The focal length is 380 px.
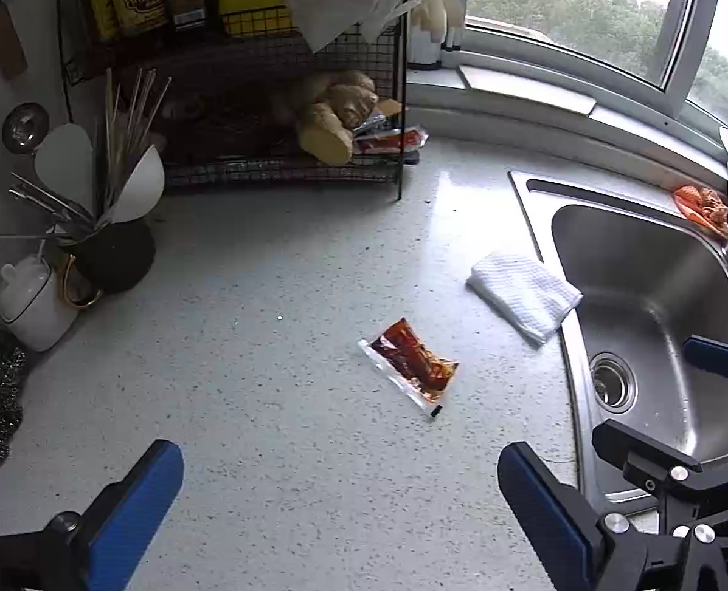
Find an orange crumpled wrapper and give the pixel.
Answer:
(703,208)

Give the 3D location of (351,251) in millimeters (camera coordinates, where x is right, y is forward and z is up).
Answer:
(-12, 351, 42)

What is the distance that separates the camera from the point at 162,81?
36.2 centimetres

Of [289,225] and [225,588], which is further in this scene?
[289,225]

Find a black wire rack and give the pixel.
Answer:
[283,109]

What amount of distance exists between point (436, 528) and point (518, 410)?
11.2 cm

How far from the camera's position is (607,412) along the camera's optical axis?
0.46 m

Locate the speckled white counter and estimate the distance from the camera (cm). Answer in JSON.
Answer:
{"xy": [272, 413], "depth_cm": 26.0}

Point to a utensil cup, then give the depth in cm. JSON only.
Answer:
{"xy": [112, 242], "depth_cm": 27.4}

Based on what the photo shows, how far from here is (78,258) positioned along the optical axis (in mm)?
262

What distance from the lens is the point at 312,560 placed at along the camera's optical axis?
0.20 meters

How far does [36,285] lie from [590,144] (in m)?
0.70

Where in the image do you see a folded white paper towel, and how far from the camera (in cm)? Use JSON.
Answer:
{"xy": [523, 294], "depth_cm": 31.8}

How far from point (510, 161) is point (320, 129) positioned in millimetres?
276

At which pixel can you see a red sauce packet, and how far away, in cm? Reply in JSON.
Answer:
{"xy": [410, 365], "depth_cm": 28.1}

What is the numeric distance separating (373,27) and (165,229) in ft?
0.98

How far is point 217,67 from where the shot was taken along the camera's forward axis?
36.4 cm

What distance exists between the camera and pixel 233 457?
23.9cm

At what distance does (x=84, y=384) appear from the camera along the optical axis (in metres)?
0.26

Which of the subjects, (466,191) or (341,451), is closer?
(341,451)

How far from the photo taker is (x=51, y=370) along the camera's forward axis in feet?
0.87

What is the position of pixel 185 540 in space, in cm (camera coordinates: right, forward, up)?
(-12.6, 19.9, -17.3)
